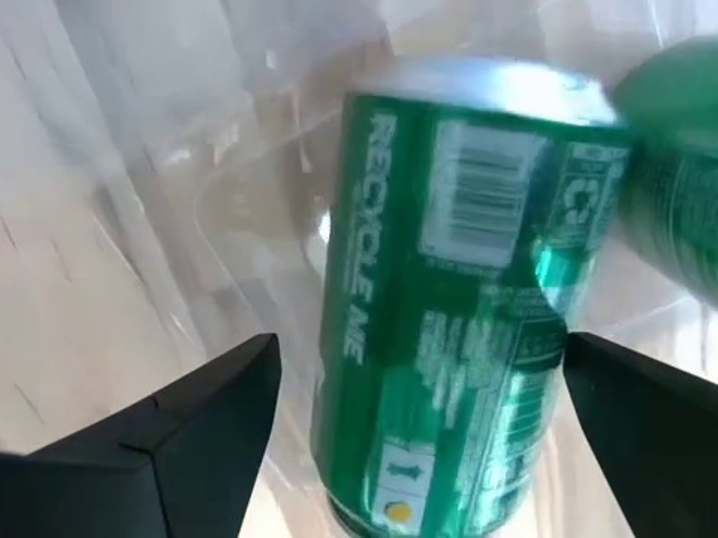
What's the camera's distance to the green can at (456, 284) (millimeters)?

about 82 mm

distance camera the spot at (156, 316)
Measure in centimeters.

about 14.8 cm

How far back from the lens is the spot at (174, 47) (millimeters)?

about 117 mm

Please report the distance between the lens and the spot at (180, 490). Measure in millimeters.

about 65 mm

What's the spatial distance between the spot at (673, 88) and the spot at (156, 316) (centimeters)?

about 14.5 cm

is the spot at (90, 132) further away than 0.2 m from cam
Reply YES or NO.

NO

